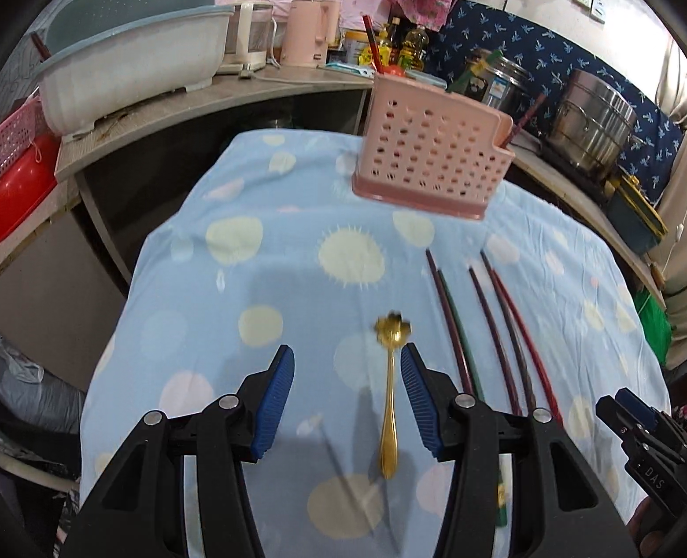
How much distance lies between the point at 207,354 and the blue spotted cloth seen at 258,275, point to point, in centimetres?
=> Straight line: 7.8 cm.
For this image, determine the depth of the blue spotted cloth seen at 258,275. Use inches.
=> About 8.4 in.
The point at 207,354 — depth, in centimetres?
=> It's roughly 16.5 cm from the lens.
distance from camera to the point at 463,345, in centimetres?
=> 20.2 cm or so.
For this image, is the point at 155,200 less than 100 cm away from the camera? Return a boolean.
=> true
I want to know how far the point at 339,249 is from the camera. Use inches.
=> Approximately 9.6 in.
